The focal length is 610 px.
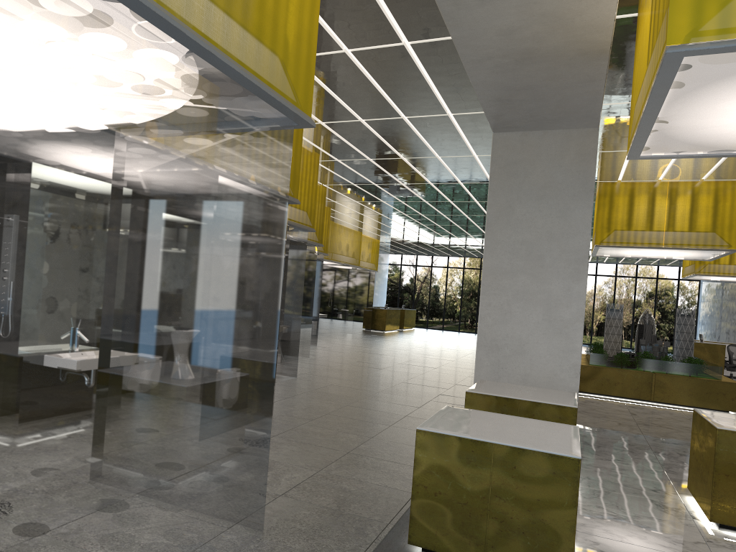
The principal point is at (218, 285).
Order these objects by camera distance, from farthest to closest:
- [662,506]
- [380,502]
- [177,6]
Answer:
[662,506] > [380,502] > [177,6]

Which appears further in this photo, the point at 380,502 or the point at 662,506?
the point at 662,506

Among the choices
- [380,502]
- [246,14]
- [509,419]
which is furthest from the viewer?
[380,502]

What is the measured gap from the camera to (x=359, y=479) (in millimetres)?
7657

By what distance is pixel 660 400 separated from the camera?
16243mm

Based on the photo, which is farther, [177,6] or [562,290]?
[562,290]

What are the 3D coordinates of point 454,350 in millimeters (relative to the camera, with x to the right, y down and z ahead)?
(11304, 3123, 29454)

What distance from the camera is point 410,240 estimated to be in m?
37.8

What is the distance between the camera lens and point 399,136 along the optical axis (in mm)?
13730

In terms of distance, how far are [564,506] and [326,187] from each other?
17.0m

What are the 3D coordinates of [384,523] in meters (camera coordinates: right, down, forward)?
(1.68, 2.43, 6.25)

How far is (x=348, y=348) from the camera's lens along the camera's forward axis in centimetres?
2575

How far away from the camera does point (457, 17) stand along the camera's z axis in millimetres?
6597

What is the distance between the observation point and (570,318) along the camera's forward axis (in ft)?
33.5

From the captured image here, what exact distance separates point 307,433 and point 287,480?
2.63 metres

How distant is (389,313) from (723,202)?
25405mm

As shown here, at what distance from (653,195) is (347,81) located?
11.0 meters

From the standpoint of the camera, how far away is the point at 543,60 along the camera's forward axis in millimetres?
7564

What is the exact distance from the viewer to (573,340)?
33.4ft

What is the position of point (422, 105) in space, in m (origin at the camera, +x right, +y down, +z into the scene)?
(3.79, -3.34, 11.37)

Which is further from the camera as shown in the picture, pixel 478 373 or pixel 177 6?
pixel 478 373

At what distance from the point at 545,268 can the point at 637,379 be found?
8808 mm

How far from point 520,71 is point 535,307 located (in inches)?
169
